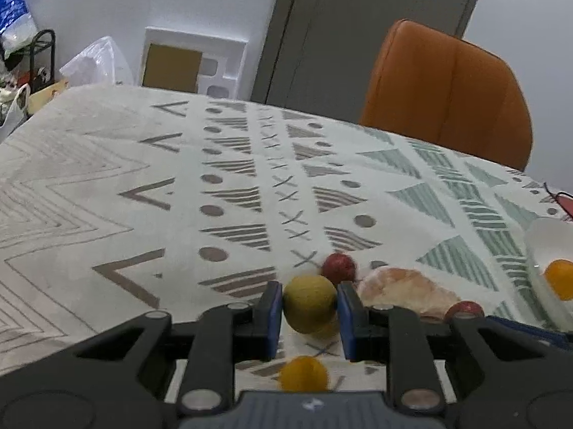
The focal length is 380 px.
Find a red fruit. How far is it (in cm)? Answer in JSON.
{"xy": [339, 269], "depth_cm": 23.8}
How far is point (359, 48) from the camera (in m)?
1.585
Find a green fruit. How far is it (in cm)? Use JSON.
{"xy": [309, 296], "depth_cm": 13.4}
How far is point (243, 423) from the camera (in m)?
0.053
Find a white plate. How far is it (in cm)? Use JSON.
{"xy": [552, 239], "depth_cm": 34.2}
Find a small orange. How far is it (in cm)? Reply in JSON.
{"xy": [566, 278], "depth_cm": 28.2}
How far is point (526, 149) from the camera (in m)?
0.795
